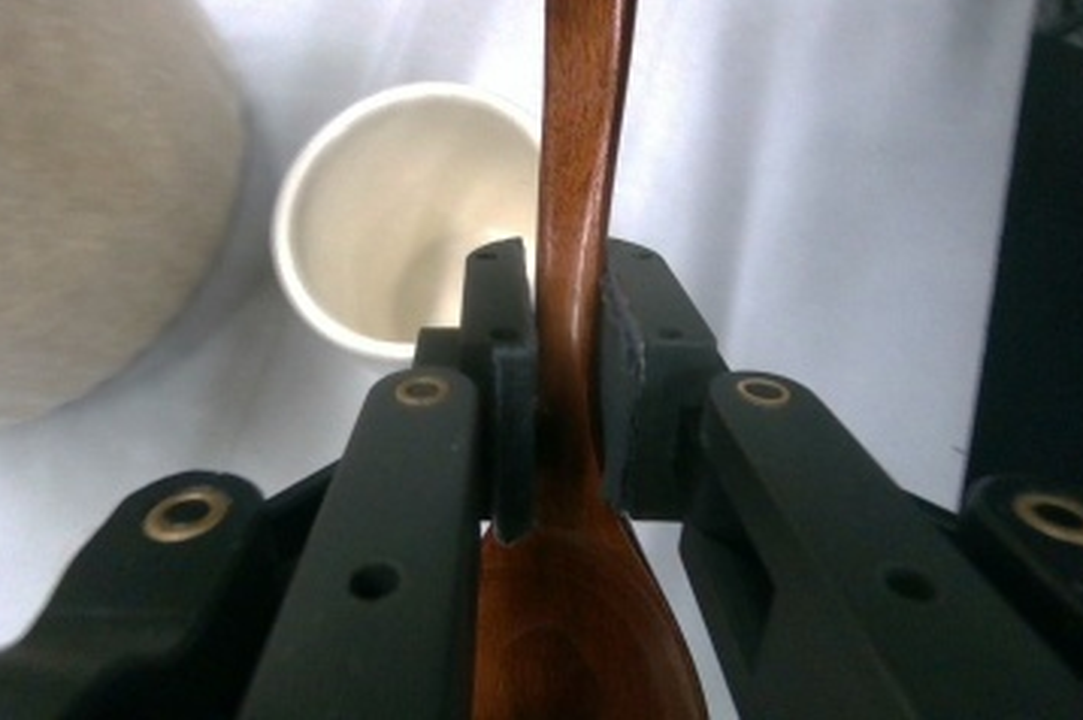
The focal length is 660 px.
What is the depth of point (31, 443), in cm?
21.4
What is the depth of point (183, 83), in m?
0.171
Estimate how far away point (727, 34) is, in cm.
21.4
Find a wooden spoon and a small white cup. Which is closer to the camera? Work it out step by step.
Wooden spoon: pixel (579, 642), depth ≈ 9.3 cm
Small white cup: pixel (409, 183), depth ≈ 16.9 cm
Comparison: 9.3 < 16.9
Closer: wooden spoon
